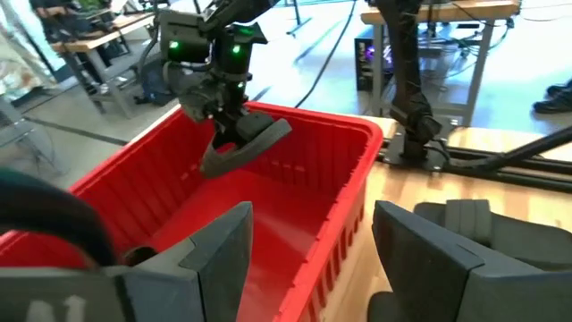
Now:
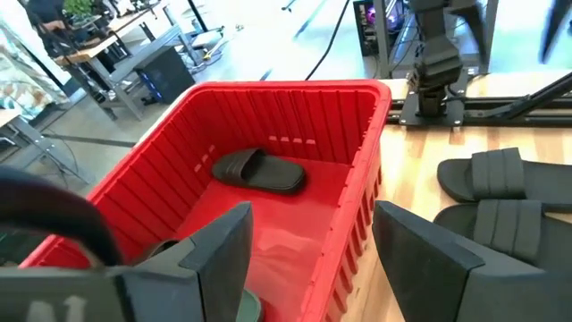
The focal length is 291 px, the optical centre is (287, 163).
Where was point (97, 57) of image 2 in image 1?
[96, 50]
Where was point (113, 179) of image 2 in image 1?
[97, 175]
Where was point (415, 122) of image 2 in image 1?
[398, 162]
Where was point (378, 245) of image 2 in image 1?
on the gripper
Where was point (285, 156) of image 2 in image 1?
[273, 179]
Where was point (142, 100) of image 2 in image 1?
[134, 98]
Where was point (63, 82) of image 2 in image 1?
[56, 68]
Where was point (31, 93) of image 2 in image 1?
[20, 74]
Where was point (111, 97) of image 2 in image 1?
[103, 91]
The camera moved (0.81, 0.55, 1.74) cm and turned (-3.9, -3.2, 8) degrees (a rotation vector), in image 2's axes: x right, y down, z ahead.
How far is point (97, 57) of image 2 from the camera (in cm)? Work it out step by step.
Same point in image 1: (96, 50)
Lens distortion: small
Without the rotation = (96, 50) rotated by (3.9, 3.2, -8) degrees = (99, 58)
Shift in x = 99 - 97 = 2 px, too small to triangulate
Depth ~ 315.3 cm
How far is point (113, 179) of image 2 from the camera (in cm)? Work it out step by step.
Same point in image 1: (97, 175)
Lens distortion: small
Without the rotation = (97, 175) rotated by (3.9, 3.2, -8) degrees = (122, 179)
Shift in x = 122 - 113 = 9 px, too small to triangulate
Depth ~ 50.2 cm
